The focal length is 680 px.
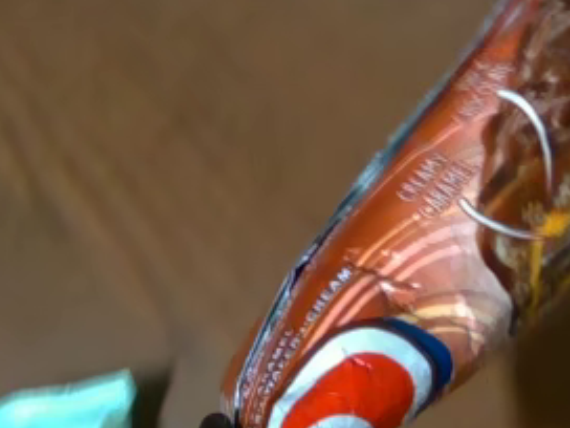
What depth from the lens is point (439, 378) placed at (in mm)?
80

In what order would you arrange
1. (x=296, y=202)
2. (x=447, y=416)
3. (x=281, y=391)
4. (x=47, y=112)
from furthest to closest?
(x=47, y=112), (x=296, y=202), (x=447, y=416), (x=281, y=391)

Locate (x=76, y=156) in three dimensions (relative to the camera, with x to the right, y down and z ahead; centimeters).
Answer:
(-9.0, -2.5, 28.9)

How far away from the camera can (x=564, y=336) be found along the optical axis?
0.783 ft

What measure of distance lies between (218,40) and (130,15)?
0.153ft

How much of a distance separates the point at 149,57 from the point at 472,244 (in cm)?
24.8

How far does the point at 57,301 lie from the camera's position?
26.4cm

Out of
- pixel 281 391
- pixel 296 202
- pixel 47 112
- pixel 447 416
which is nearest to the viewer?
pixel 281 391

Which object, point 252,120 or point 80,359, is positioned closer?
point 80,359

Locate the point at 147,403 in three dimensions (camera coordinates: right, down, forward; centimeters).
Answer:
(-5.0, 6.9, 24.5)

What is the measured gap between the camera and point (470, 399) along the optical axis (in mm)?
234

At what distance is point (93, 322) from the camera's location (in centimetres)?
25.9

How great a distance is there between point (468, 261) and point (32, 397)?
7.84 inches

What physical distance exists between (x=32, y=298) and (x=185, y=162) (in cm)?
8.3

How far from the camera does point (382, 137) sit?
27.5 centimetres

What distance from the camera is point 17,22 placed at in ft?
1.06

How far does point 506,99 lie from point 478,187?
0.01 metres

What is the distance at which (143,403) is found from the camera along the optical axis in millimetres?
245

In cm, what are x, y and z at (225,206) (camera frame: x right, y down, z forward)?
(-2.4, -0.3, 27.2)

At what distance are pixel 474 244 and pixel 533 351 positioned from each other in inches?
6.83

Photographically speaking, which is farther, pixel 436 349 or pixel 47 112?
pixel 47 112

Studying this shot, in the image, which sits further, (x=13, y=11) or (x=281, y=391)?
(x=13, y=11)

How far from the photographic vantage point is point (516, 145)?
0.276 feet
